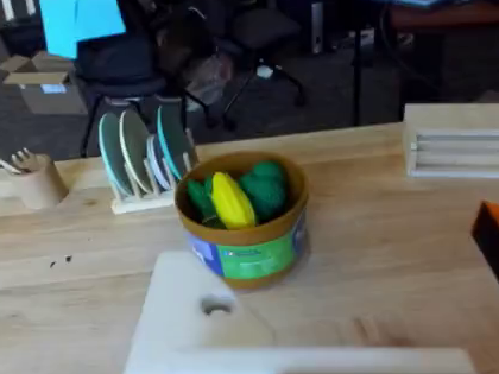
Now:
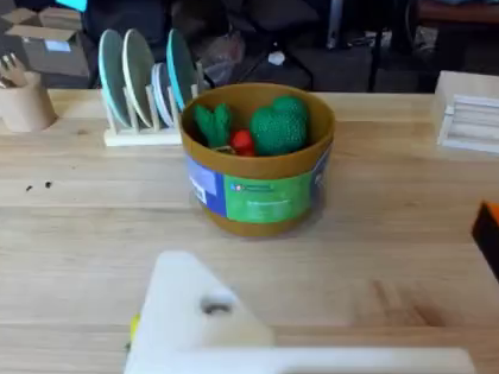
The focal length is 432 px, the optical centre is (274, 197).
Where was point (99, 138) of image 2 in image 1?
[107, 207]
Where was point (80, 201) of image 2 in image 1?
[97, 271]
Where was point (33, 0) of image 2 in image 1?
[25, 46]
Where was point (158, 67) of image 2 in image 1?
[152, 139]
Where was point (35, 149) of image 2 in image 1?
[51, 224]
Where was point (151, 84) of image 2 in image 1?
[147, 157]
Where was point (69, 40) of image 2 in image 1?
[64, 82]
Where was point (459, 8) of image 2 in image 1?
[430, 13]
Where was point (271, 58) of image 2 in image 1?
[259, 72]
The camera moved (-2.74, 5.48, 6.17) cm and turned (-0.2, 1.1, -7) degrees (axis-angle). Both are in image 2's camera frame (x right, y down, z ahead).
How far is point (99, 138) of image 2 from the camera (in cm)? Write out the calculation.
Match in image 1: (107, 207)
Lens distortion: small
Without the rotation = (107, 207) rotated by (0.2, -1.1, 7) degrees = (98, 184)
Disparity in y = 184 - 138 = 46 px
Pixels from centre = 184 - 197 = -13 px
Depth = (focal length * move down - pixels from centre * move ahead) / disparity = (432 * 5.48 - (-13) * 6.17) / 46 = (2367.36 - (-80.21)) / 46 = 2447.57 / 46 = 53.2 cm
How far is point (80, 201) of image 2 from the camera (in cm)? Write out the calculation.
Match in image 1: (97, 271)
Lens distortion: small
Without the rotation = (97, 271) rotated by (0.2, -1.1, 7) degrees = (80, 247)
Disparity in y = 247 - 201 = 46 px
Pixels from centre = 247 - 197 = 50 px
Depth = (focal length * move down - pixels from centre * move ahead) / disparity = (432 * 5.48 - 50 * 6.17) / 46 = (2367.36 - 308.5) / 46 = 2058.86 / 46 = 44.8 cm
